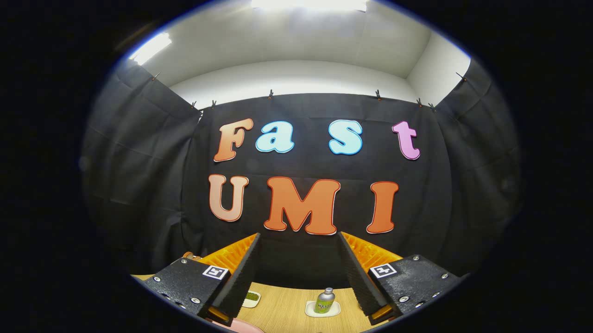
does the camera sit more than 130 cm from point (x=364, y=137)
Write 1 for yes and 0 for no.
0
does the camera sit more than 50 cm from point (x=313, y=137)
Write 1 for yes and 0 for no.
1
does the camera sit more than 50 cm from point (x=296, y=220)
Write 1 for yes and 0 for no.
1
does the camera sit more than 30 cm from point (x=189, y=250)
Write 1 for yes and 0 for no.
1
does the camera sit more than 48 cm from point (x=265, y=137)
Write 1 for yes and 0 for no.
1
does the camera sit more than 170 cm from point (x=411, y=125)
Write 1 for yes and 0 for no.
0
What's the camera depth reading for point (x=295, y=246)?
Roughly 66.0 cm from the viewpoint.
Please determine how far apart point (x=189, y=250) and point (x=265, y=137) are.
About 107.3 cm.
